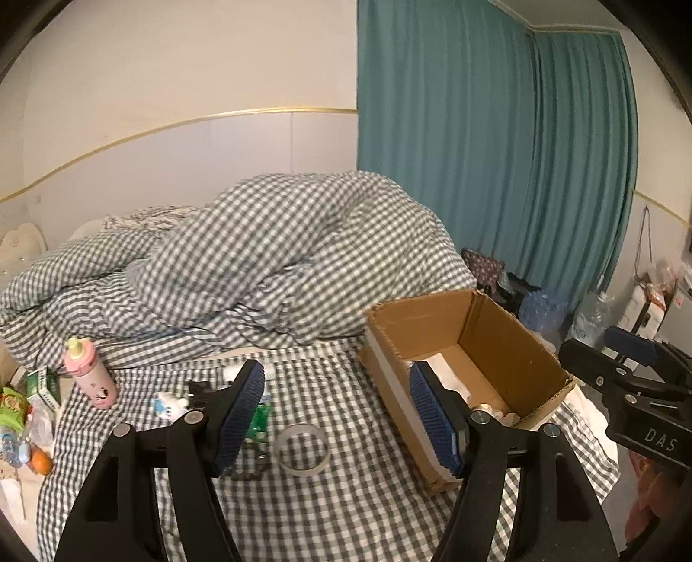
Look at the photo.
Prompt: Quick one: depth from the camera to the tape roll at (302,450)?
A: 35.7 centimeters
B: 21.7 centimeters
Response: A: 35.7 centimeters

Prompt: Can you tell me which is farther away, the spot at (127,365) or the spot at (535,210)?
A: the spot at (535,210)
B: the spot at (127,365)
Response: A: the spot at (535,210)

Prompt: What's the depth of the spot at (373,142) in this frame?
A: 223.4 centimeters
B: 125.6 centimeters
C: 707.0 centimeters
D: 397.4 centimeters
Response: B: 125.6 centimeters

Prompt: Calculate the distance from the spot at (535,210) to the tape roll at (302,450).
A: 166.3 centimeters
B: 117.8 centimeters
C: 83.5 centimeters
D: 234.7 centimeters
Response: D: 234.7 centimeters

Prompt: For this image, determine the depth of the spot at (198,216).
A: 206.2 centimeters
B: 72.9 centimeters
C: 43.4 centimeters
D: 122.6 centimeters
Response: C: 43.4 centimeters

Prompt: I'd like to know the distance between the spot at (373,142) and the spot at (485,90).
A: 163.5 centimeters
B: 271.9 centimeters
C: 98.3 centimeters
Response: C: 98.3 centimeters

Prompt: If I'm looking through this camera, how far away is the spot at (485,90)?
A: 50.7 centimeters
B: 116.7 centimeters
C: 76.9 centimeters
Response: B: 116.7 centimeters

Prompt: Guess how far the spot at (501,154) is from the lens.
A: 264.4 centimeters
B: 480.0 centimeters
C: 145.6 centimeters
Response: C: 145.6 centimeters

